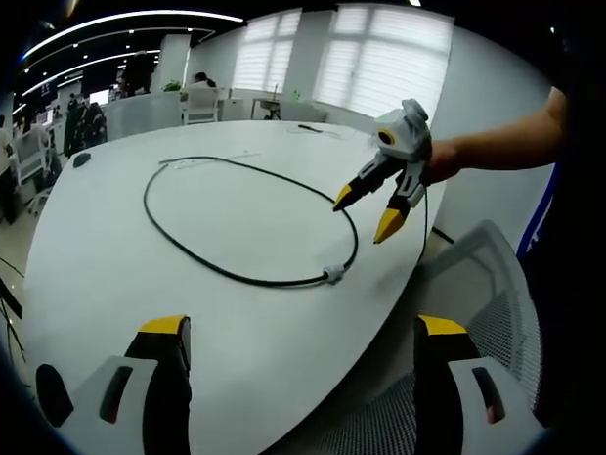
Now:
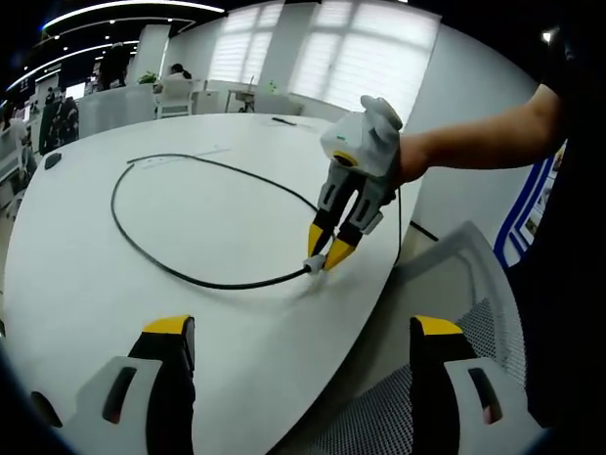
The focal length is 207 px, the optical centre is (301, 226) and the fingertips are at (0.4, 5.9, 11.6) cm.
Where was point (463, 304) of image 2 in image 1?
[483, 297]
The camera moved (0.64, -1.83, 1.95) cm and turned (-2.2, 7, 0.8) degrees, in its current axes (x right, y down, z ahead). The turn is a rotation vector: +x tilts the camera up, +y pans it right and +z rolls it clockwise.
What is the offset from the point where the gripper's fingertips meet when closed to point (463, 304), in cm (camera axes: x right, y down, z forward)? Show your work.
Same point in image 1: (483, 297)
Lens distortion: large, but it mostly cancels out here
Corrected for the turn = (483, 297) rotated by (2.2, -7, -0.8) degrees = (441, 280)
Shift in y = 280 - 304 = -24 px
Pixels from centre = 280 - 226 = 54 px
Depth = (focal length * move down - pixels from centre * move ahead) / shift = (207 * (-1.83) - 54 * 1.95) / (-24) = (-378.81 - 105.3) / (-24) = -484.11 / (-24) = 20.2 cm
Right of the camera: about 22.1 cm
Down from the camera: about 10.6 cm
From the fingertips = (right, down, depth) - fingertips = (22.1, 10.6, 20.2) - (0.4, 5.9, 11.6) = (21.7, 4.7, 8.6) cm
Between the fingers? no
